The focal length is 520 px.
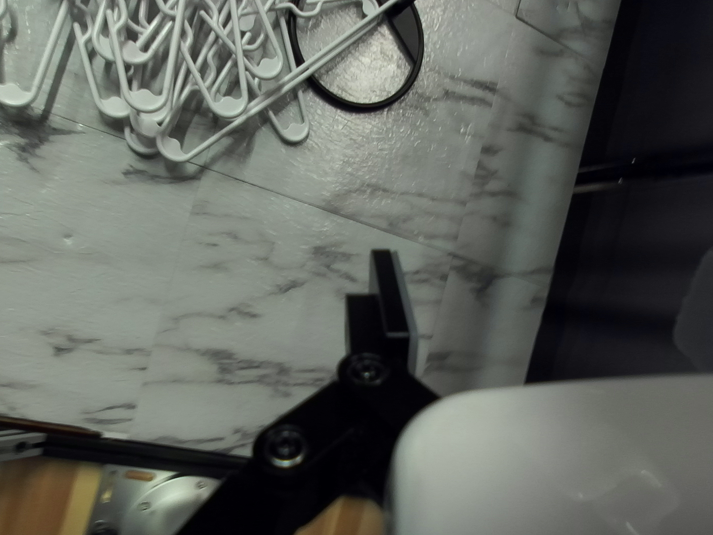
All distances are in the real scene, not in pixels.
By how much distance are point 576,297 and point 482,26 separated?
16.19 inches

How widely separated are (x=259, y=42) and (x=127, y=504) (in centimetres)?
45.6

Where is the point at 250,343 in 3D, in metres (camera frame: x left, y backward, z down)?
(0.108, -0.526, 0.077)

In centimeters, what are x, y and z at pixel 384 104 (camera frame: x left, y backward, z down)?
(-3.0, -57.5, -17.6)

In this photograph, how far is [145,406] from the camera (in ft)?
1.591

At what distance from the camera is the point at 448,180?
62.0 centimetres

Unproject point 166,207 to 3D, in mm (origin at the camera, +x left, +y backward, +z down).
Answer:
(179, -485, -57)

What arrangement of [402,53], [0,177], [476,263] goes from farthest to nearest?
[476,263] > [402,53] > [0,177]

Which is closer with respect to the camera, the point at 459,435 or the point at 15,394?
the point at 459,435

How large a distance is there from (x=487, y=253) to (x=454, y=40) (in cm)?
25.1

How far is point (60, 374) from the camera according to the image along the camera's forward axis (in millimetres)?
452

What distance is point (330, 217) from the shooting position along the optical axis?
0.558m

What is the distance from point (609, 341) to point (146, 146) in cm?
63.7

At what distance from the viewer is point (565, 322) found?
0.808 m

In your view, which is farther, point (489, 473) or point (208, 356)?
point (208, 356)

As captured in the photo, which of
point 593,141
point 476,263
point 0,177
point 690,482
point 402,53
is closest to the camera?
point 690,482

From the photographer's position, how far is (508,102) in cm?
65.2

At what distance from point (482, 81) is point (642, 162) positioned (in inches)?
11.97

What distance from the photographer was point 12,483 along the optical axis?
443 millimetres

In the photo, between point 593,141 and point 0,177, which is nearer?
point 0,177

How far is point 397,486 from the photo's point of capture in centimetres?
7.0

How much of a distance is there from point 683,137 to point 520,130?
249mm

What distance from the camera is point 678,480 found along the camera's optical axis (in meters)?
0.065
